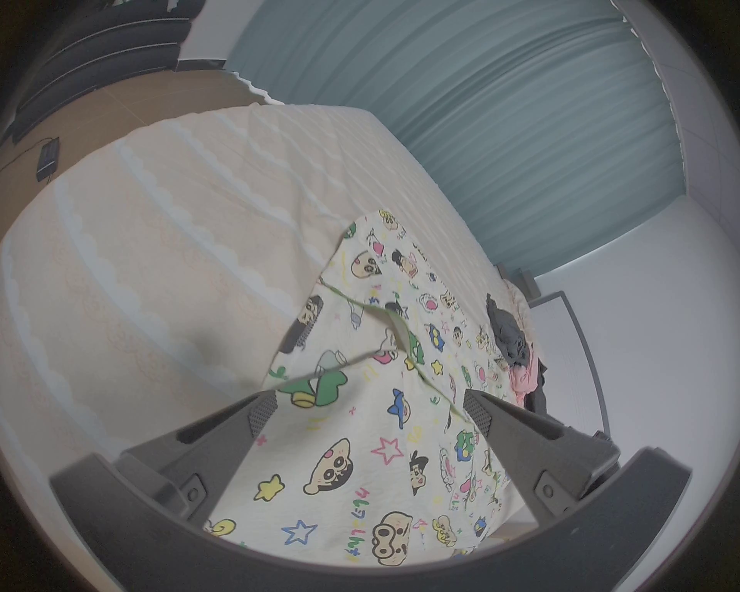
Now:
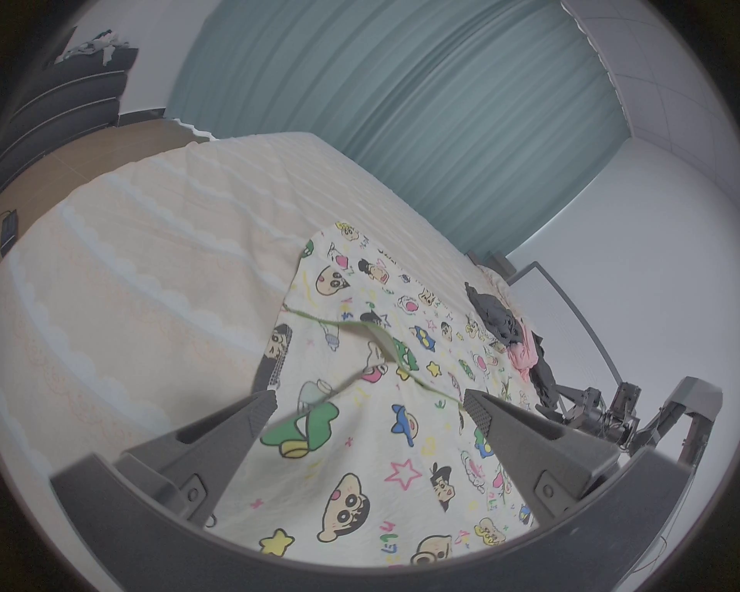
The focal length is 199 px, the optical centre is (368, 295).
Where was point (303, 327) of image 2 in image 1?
[334, 302]
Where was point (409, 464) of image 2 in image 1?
[395, 443]
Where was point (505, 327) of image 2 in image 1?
[514, 347]
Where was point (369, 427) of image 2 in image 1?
[370, 402]
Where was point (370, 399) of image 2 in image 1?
[377, 377]
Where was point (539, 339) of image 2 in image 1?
[543, 368]
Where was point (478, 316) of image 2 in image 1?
[491, 329]
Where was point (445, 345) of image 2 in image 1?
[453, 349]
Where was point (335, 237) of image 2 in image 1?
[376, 224]
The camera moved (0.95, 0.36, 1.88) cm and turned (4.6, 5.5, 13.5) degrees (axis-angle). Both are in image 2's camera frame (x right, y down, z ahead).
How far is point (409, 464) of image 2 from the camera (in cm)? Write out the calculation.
In image 1: (395, 443)
Lens distortion: too large to triangulate
Depth ≈ 12.3 cm
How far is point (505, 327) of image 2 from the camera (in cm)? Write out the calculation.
In image 1: (514, 347)
Lens distortion: too large to triangulate
Depth ≈ 57.5 cm
